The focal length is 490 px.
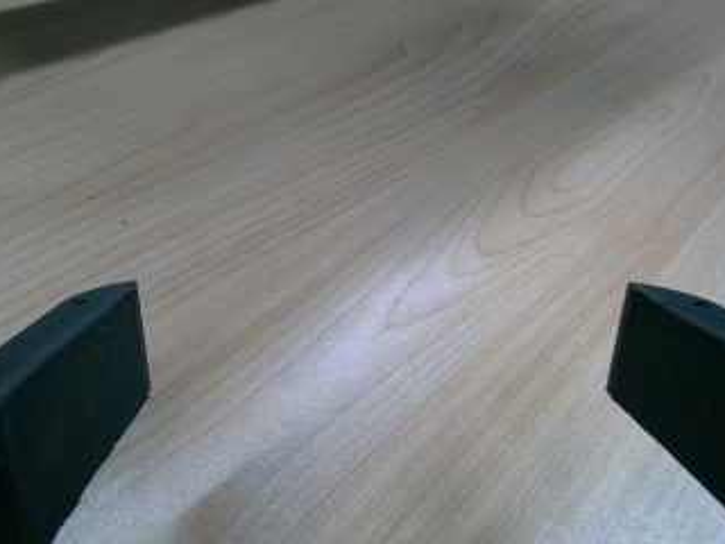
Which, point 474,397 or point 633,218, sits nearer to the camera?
point 474,397

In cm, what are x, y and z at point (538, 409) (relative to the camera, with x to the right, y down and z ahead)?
(4.3, 3.4, 12.5)

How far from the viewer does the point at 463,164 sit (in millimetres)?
181

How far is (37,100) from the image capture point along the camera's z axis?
0.190 meters

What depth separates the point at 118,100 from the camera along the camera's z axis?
195 mm

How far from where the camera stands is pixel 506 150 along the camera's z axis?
0.189 meters

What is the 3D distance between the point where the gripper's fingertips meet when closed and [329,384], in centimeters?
2.6

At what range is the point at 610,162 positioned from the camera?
19.0 cm

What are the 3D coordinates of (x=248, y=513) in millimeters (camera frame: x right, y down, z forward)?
(-24, 51, 102)

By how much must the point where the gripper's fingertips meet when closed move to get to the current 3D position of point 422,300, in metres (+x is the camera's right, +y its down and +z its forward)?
(0.015, 0.002, 0.030)

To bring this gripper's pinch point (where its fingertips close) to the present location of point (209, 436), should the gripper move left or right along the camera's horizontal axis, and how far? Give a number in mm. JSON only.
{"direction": "left", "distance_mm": 37}

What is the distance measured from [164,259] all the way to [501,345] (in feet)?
0.322

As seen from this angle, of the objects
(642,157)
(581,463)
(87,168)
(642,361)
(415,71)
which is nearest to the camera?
(642,361)

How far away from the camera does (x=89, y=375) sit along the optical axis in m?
0.070

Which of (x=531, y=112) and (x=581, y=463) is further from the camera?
(x=531, y=112)

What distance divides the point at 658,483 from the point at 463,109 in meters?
0.148

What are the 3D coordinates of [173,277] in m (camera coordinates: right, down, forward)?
(-0.054, 0.002, 0.135)

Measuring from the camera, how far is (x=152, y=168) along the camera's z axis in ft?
0.545

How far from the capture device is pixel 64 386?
0.210ft

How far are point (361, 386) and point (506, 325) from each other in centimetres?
4.6

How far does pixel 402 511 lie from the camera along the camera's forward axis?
10.6 centimetres

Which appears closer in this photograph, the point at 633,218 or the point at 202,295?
the point at 202,295

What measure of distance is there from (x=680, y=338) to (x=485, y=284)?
71mm

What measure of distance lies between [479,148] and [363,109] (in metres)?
0.049

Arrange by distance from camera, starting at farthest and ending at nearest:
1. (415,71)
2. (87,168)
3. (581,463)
(415,71) > (87,168) > (581,463)

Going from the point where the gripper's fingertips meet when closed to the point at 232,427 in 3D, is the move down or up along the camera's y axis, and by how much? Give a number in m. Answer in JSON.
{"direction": "down", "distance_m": 0.030}
